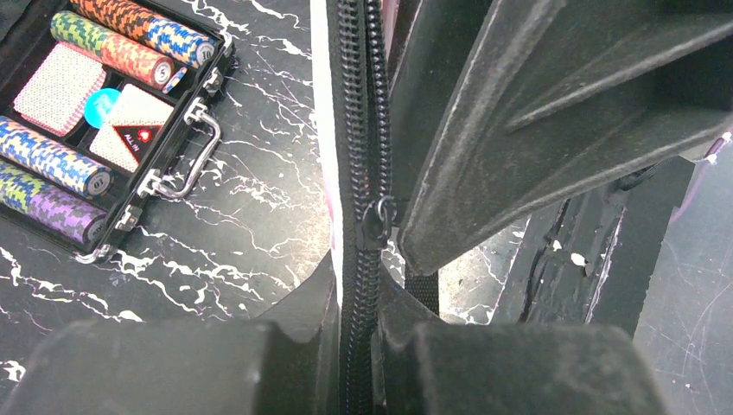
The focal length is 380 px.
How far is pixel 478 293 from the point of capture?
1.398 feet

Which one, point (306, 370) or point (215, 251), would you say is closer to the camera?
point (306, 370)

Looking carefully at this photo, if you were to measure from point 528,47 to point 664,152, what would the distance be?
46mm

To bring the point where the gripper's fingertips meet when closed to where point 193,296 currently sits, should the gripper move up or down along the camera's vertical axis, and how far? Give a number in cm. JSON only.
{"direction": "down", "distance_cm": 7.7}

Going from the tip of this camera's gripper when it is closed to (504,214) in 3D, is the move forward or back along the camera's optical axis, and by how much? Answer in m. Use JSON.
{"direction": "back", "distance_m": 0.059}

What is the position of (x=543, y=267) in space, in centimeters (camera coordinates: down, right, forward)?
(6.6, 21.6, 43.8)

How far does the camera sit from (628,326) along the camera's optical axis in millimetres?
423

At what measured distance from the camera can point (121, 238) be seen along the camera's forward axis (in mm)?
410

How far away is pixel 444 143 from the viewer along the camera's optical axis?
7.8cm

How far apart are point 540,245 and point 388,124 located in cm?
41.8

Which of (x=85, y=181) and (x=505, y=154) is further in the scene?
(x=85, y=181)

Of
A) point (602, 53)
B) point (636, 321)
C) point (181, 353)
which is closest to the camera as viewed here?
point (181, 353)

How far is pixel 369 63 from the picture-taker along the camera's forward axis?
8.2cm

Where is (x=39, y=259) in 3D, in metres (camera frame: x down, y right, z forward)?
(0.054, -0.360, 0.416)

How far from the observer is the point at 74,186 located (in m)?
0.391

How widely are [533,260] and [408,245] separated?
16.04 inches

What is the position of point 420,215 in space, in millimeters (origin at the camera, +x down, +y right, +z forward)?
(1, 13, 82)

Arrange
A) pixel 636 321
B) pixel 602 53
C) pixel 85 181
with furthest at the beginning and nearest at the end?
pixel 636 321
pixel 85 181
pixel 602 53

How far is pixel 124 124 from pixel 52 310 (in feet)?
0.724

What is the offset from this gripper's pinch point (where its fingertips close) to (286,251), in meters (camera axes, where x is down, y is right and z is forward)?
(0.028, -0.081, 0.278)

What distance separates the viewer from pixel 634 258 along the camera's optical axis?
43.9 cm

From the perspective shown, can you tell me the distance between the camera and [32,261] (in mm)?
416

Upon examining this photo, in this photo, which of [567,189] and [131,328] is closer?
[131,328]

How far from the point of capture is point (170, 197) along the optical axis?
0.423 meters

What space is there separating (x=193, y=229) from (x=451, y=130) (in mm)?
411

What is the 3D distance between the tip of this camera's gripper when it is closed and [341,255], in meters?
0.061

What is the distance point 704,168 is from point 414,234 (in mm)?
571
